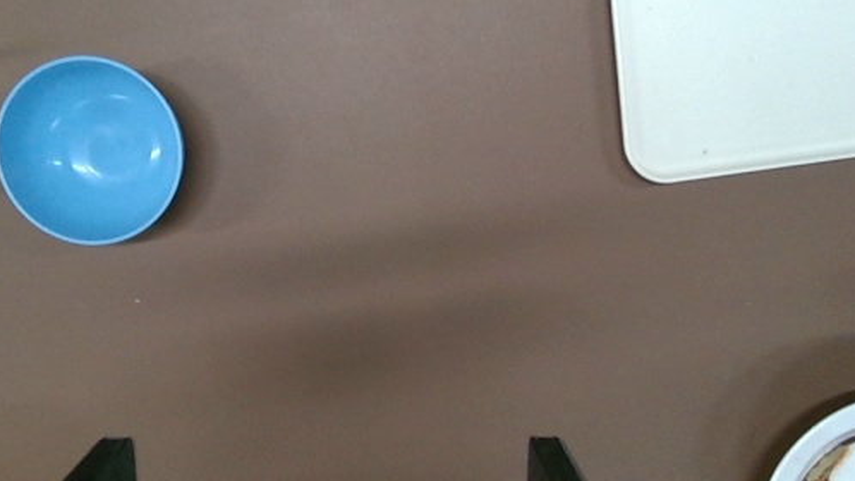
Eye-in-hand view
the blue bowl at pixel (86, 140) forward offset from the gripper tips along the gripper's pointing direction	35.5 cm.
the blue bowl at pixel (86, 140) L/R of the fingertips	Left.
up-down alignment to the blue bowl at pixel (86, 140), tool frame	Up by 7.8 cm.
